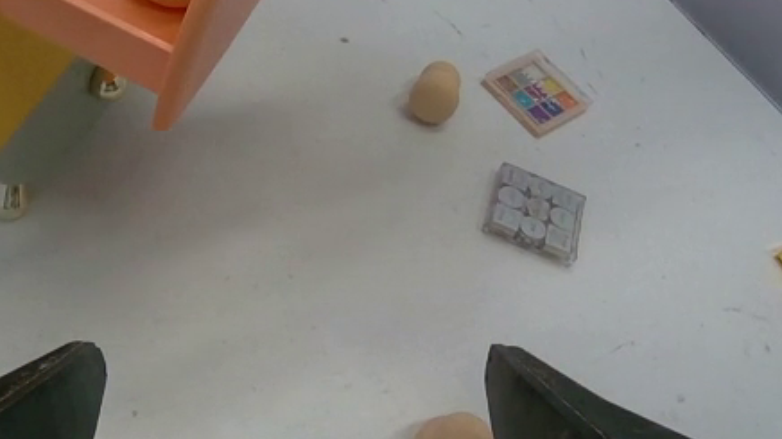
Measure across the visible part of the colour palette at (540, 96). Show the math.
Actual size ≈ 7.3 cm
Edge pixels: (507, 63), (565, 121)
Size in pixels = sqrt((565 - 507)^2 + (121 - 63)^2) = 82 px
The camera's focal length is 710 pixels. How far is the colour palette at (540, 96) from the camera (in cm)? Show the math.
Distance = focal length * actual size / size in pixels = 710 * 7.3 / 82 = 63.2 cm
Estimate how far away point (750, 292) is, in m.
0.54
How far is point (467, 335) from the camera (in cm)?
46.7
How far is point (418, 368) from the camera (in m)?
0.45
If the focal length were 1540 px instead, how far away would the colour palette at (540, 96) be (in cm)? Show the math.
Distance = focal length * actual size / size in pixels = 1540 * 7.3 / 82 = 137.1 cm
